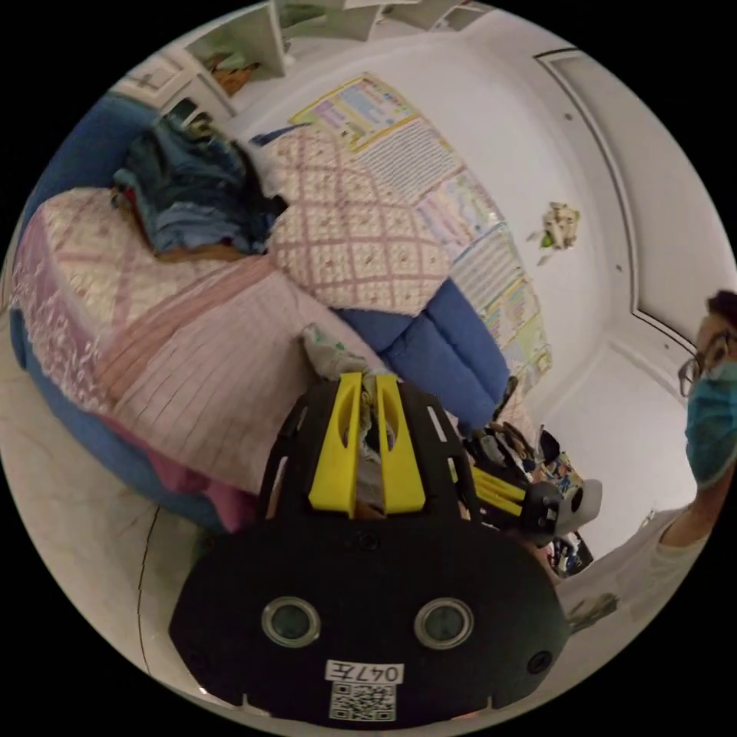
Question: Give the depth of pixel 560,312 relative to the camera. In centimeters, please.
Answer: 423.4 cm

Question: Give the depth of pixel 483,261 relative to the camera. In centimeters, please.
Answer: 346.5 cm

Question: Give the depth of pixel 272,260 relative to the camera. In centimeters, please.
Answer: 174.4 cm

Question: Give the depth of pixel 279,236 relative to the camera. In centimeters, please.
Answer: 164.1 cm

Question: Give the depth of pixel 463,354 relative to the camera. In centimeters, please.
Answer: 311.1 cm

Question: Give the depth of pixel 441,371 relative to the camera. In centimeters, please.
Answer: 291.3 cm

